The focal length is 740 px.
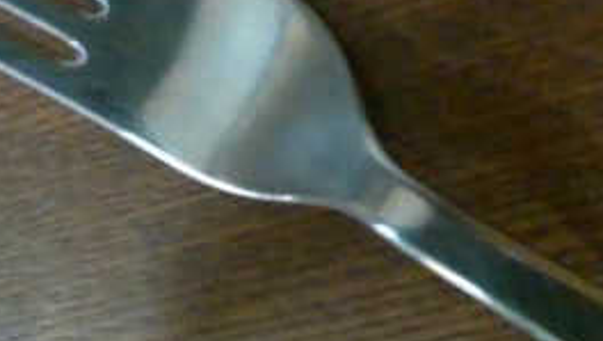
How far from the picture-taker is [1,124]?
103 mm

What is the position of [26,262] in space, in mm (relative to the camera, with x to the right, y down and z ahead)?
(-40, 13, 107)

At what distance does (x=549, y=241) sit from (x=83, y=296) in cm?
6.5

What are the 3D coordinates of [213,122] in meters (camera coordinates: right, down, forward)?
(-0.011, -0.006, 0.093)

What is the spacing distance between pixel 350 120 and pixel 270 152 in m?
0.011

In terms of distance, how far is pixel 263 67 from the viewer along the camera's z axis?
90 millimetres

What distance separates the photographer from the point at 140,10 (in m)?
0.091

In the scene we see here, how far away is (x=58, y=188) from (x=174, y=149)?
20mm

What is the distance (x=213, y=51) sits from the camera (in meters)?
0.090

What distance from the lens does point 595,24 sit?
0.083 meters

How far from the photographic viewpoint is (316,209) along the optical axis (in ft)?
0.313

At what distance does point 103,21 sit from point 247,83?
0.019m

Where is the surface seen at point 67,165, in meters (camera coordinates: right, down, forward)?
(-0.032, -0.001, 0.102)

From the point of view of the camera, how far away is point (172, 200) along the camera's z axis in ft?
0.327

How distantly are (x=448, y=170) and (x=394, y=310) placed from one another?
0.78 inches

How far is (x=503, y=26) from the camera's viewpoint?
0.085 metres

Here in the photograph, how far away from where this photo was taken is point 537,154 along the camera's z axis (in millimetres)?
87

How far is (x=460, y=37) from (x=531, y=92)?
0.41 inches
